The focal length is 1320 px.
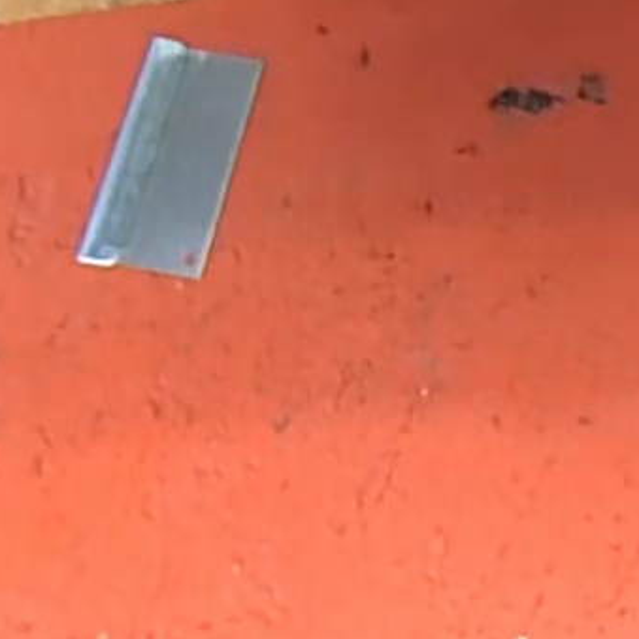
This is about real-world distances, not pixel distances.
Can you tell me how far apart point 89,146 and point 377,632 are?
8.5cm

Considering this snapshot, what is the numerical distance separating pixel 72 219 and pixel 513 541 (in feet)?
0.27

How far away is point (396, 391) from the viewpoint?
18.8cm

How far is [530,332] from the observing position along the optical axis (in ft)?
0.62

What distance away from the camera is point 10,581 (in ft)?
0.61

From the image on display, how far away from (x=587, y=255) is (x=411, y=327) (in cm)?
2.8

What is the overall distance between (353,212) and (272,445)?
37 millimetres

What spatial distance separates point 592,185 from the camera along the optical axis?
19.4 cm

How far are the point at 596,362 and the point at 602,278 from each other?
0.042 ft

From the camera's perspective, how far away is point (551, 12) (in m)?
0.21

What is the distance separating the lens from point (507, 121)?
0.20 metres

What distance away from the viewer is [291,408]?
0.19 meters

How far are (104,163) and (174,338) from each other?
31mm

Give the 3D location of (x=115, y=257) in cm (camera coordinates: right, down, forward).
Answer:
(-3.0, -0.9, 20.0)

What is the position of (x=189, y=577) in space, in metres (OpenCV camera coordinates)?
(-0.017, 0.034, 0.182)

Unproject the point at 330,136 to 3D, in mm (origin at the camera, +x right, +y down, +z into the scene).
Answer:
(2, -28, 203)

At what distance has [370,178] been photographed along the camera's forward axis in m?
0.20

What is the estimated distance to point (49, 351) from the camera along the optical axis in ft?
0.64
